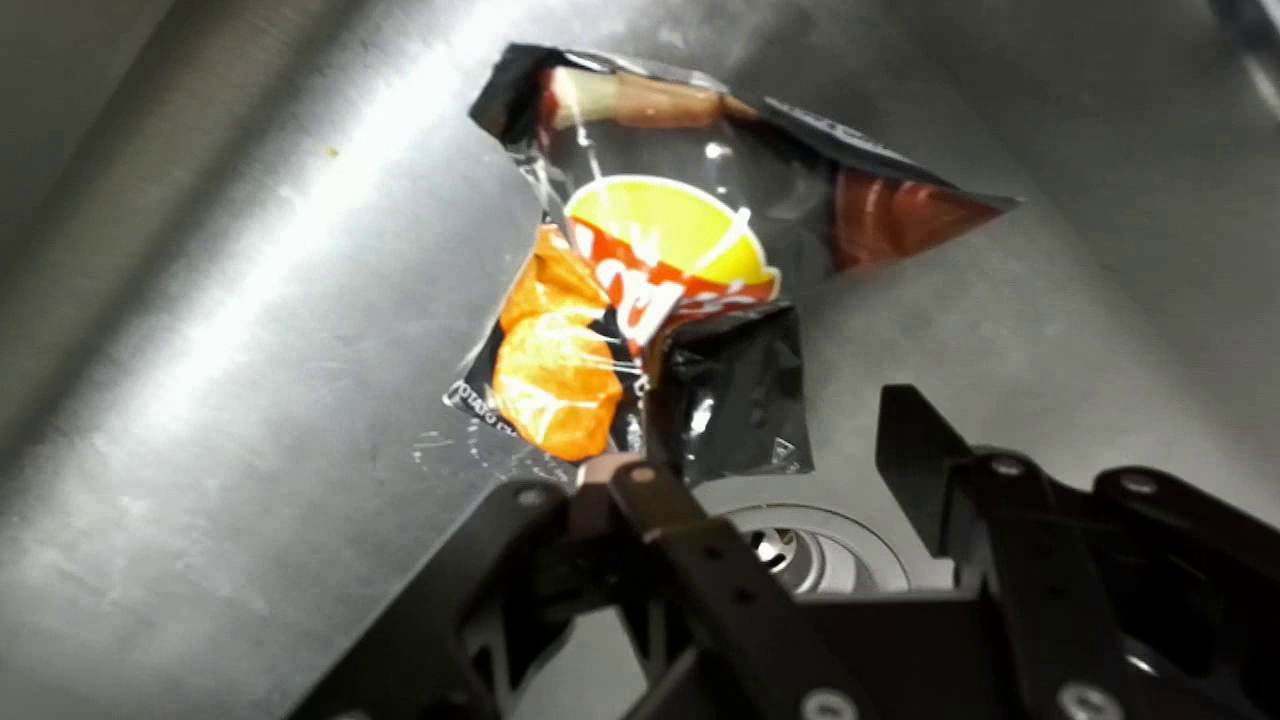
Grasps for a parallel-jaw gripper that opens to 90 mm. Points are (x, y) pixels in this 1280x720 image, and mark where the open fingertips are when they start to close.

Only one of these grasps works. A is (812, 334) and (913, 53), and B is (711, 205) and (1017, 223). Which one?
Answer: A

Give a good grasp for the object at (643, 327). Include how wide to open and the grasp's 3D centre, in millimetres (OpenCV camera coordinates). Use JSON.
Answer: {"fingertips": [[803, 319], [874, 83]], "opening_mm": 61, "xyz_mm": [48, -36, 185]}

